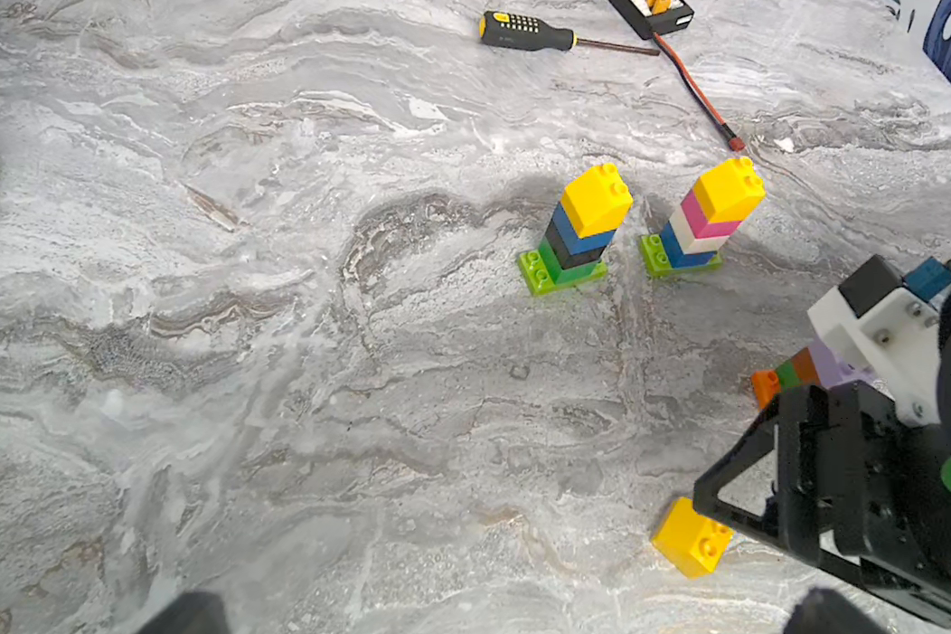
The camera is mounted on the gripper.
Determine the axial distance between the fingertips and the loose yellow brick at (691, 535). I need it in cm. Number only.
=> 19.6
Should the TCP slide left or right to align with the loose yellow brick at (691, 535)?
=> right
